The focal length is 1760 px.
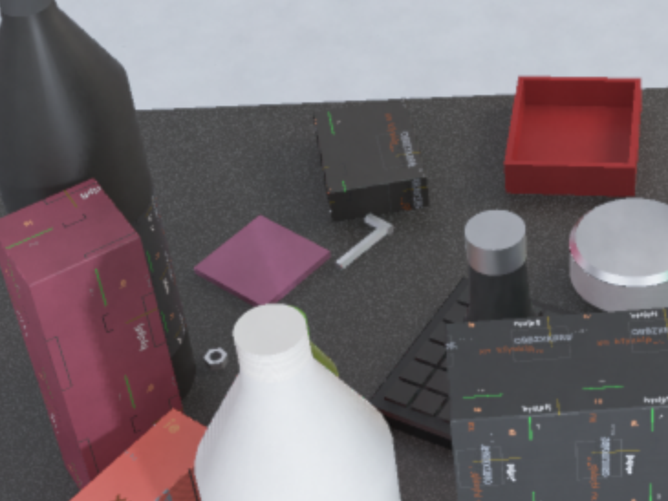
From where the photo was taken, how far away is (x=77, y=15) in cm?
265.6

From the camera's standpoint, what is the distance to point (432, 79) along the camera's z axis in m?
2.441

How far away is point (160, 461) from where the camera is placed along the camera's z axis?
968 mm

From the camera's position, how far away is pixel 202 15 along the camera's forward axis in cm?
262.0

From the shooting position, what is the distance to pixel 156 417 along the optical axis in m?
1.020

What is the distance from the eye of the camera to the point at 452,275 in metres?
1.185

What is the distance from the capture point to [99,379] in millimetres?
980
